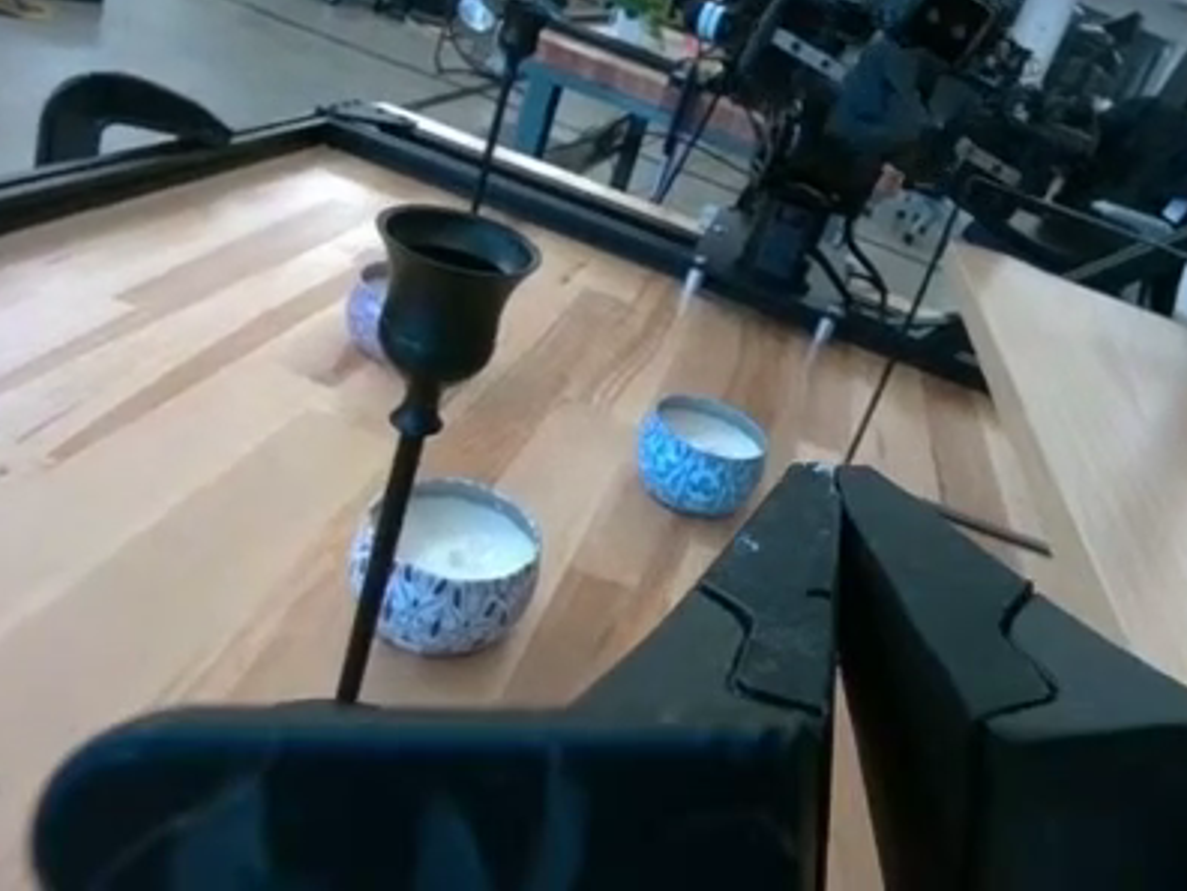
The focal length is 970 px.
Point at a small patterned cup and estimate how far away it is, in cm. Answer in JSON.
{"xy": [705, 442], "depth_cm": 47.9}
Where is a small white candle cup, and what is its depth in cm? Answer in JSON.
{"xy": [472, 535], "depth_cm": 34.8}
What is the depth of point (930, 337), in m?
0.78
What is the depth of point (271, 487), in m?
0.38
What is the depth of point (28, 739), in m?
0.26
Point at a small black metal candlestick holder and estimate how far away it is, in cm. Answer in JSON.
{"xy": [466, 259], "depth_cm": 20.6}
